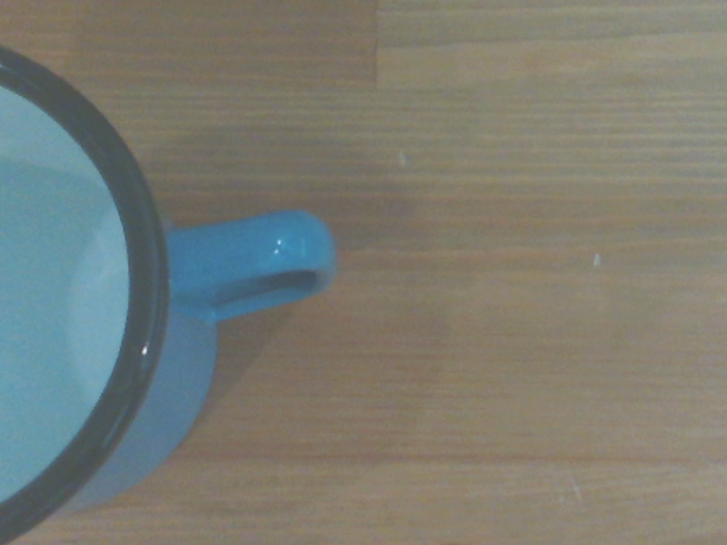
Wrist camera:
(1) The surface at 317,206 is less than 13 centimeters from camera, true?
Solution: no
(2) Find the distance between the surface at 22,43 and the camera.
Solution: 26.0 centimeters
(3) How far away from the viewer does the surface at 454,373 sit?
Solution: 24.1 centimeters
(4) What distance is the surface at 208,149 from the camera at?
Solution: 25.3 centimeters
